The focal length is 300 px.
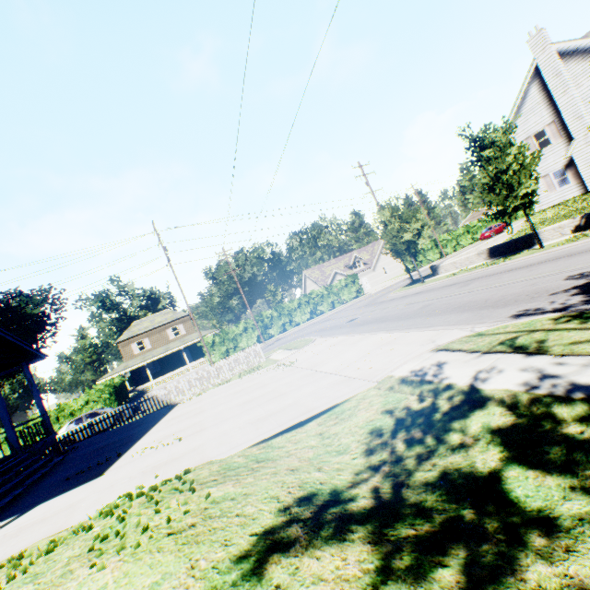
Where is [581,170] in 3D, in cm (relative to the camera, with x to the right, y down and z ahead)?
(2154, -940, 2220)

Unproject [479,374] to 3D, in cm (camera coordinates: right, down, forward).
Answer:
(323, 139, 515)

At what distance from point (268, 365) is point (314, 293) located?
2214 centimetres

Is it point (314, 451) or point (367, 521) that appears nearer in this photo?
point (367, 521)

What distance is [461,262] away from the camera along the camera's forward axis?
2206cm

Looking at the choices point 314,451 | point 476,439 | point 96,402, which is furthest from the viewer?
point 96,402

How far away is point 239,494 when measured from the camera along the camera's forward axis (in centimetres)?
379

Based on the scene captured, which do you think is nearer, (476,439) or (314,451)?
(476,439)

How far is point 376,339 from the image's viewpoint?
446 inches

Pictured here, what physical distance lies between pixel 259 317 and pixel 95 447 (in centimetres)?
2603

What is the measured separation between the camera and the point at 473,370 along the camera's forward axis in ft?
17.8

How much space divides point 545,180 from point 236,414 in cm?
3086

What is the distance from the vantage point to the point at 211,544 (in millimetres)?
2881

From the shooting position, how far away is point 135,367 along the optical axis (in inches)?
1537

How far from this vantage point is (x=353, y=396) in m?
6.93

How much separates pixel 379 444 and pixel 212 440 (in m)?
4.31

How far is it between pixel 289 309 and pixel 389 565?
114 feet

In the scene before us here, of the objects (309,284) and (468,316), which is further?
(309,284)

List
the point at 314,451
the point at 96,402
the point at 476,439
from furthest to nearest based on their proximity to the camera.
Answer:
the point at 96,402
the point at 314,451
the point at 476,439

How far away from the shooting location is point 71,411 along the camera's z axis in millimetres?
28328

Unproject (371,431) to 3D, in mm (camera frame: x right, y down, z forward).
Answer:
(1311, 2331, 5023)

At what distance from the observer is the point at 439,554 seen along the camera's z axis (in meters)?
2.42

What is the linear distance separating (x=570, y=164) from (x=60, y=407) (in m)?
48.6
